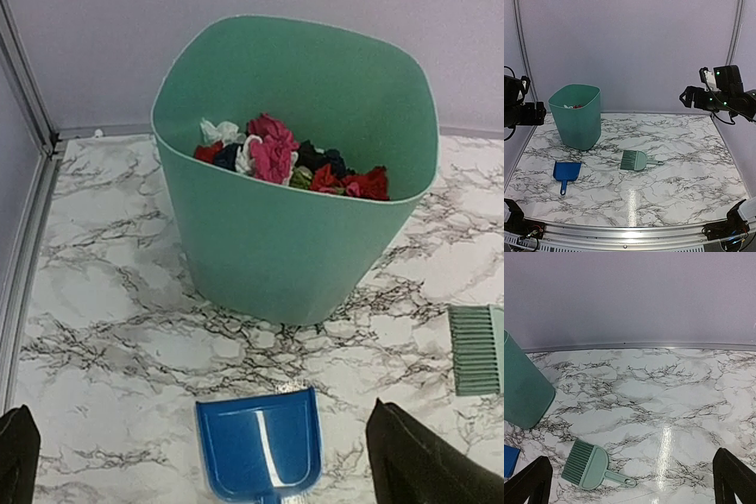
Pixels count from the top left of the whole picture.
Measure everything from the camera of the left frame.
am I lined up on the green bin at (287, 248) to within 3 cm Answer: Nope.
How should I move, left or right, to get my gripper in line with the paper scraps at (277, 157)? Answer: right
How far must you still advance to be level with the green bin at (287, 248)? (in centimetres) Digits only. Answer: 19.0
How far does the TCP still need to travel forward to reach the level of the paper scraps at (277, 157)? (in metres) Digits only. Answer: 0.280
